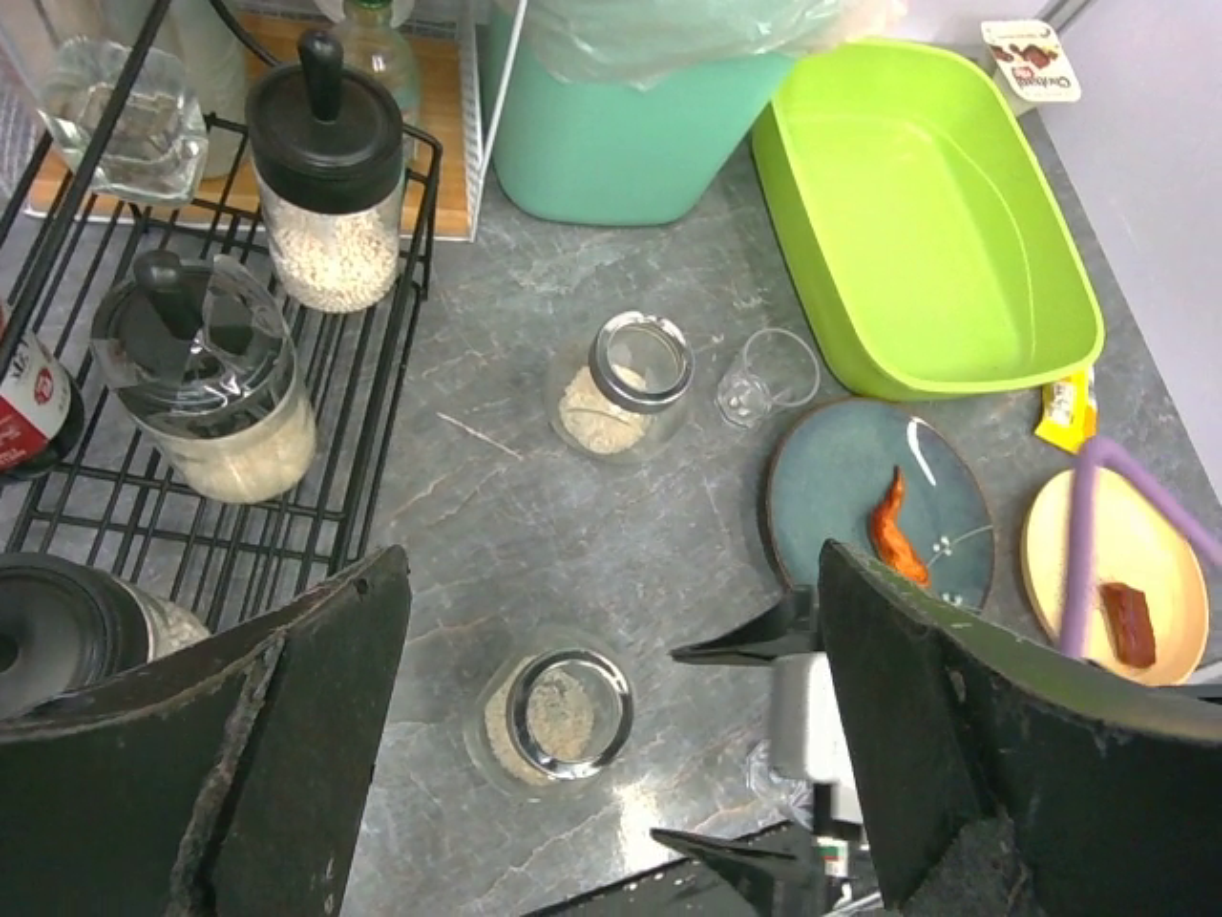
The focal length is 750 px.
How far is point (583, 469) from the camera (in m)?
0.56
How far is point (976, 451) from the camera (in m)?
0.68
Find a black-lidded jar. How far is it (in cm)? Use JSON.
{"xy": [325, 125], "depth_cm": 30.0}
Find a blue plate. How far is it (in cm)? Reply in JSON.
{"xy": [833, 467], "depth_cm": 62.7}
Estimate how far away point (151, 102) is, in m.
0.35
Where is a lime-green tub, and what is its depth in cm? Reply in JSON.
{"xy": [930, 256], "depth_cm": 74.0}
